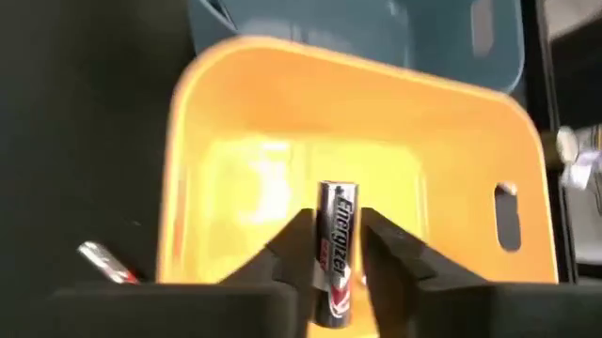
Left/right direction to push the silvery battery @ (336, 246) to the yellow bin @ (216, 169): left.
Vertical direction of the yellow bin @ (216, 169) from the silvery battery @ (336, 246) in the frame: up
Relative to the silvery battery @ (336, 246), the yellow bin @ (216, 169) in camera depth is farther.
